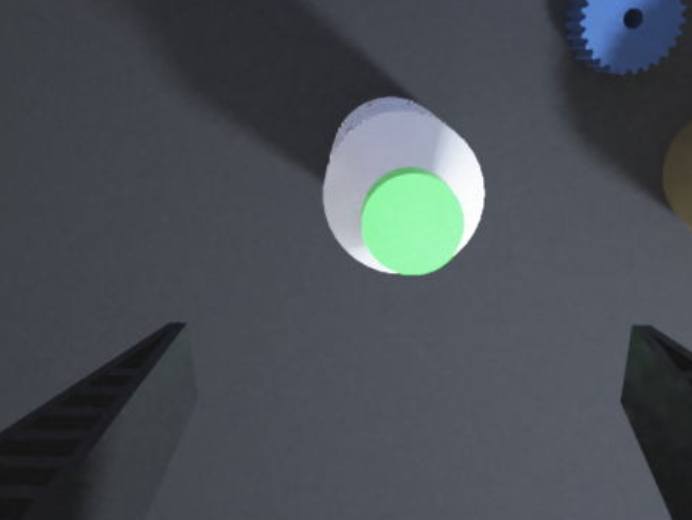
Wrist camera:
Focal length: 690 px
**Find the distance between the gear at 643,18 and the camera. I need it in cm. No need to be exact. Tell me briefly.**
29 cm.

**how far away is the spot at 273,450 from the camera in this shot
I need it in cm. No need to be exact. Tell me briefly.**
Around 38 cm.

**camera to the bottle at 406,196 distance pls
I need it in cm. No need to be exact. Tell me briefly.**
Around 20 cm.

